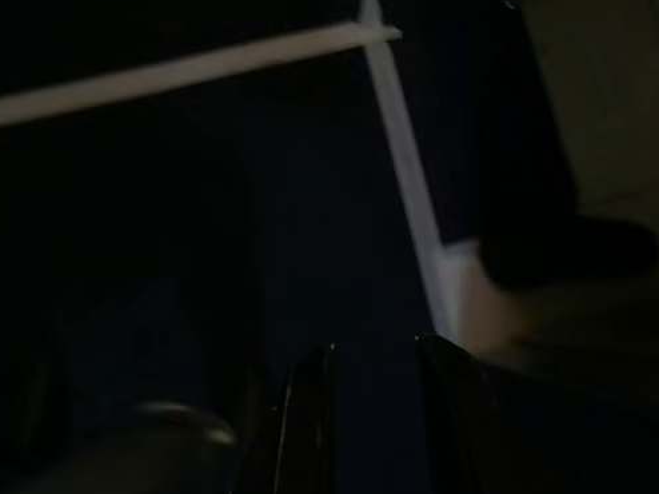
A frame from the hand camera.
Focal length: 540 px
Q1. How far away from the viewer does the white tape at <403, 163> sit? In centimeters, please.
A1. around 56.3cm

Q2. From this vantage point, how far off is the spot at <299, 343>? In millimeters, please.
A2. around 559mm

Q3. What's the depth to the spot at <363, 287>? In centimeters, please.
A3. around 56.1cm

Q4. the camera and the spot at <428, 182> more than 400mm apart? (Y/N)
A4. Y

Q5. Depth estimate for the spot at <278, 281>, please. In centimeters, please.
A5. around 56.4cm

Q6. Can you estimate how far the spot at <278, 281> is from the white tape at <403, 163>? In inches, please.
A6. around 7.0in

